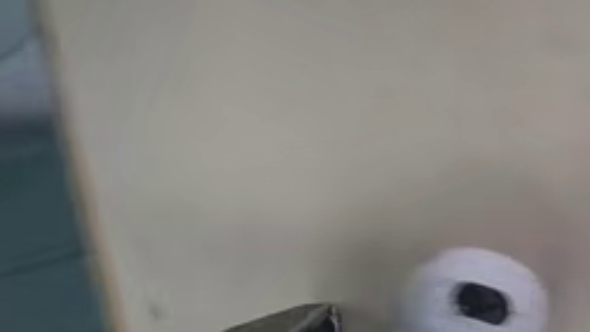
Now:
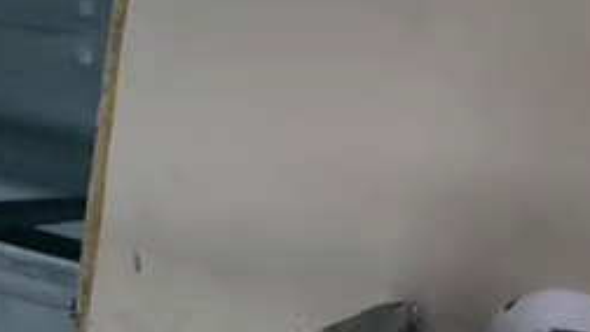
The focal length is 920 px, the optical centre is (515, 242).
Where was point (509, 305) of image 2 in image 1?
moved
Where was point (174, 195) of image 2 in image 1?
[167, 230]
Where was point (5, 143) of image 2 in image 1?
out of view
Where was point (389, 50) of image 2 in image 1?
[307, 13]
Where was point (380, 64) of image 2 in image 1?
[304, 30]
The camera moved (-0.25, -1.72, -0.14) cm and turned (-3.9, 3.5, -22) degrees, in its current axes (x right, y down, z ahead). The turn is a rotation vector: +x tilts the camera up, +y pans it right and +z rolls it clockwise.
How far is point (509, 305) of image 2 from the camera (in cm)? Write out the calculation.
In image 1: it moved, so can't triangulate
Depth: about 9.7 cm
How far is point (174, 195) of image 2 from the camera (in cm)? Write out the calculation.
In image 1: (167, 230)
Lens distortion: small
Without the rotation = (167, 230) rotated by (3.9, -3.5, 22) degrees = (143, 23)
Parallax in y = 23 - 195 = -172 px
Pixels from centre = 23 - 242 = -219 px
Depth = (focal length * move down - pixels from centre * move ahead) / parallax = (920 * (-1.72) - (-219) * (-0.14)) / (-172) = (-1582.4 - 30.66) / (-172) = -1613.06 / (-172) = 9.4 cm
